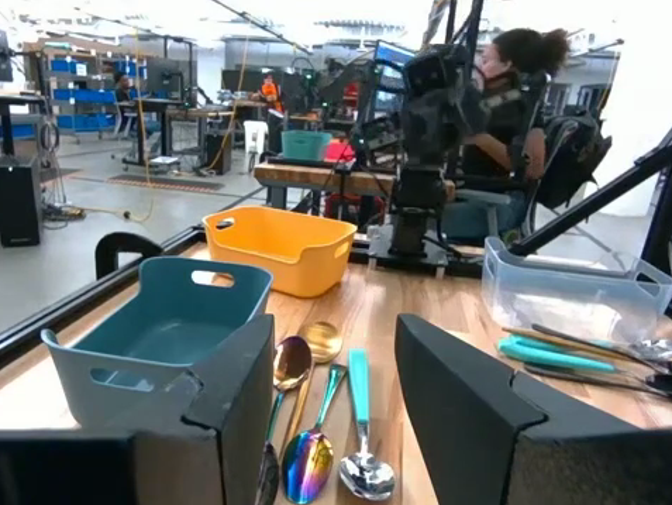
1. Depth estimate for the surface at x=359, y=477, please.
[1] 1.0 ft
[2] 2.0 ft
[1] 1.0 ft
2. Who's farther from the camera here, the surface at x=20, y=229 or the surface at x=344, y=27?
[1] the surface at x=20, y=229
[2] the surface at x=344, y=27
[2] the surface at x=344, y=27
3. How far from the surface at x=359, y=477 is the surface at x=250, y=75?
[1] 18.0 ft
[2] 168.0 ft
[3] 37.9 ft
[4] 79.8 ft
[1] 18.0 ft
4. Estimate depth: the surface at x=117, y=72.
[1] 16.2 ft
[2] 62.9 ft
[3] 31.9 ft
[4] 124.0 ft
[1] 16.2 ft
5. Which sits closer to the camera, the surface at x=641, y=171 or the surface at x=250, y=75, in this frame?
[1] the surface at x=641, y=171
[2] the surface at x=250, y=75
[1] the surface at x=641, y=171
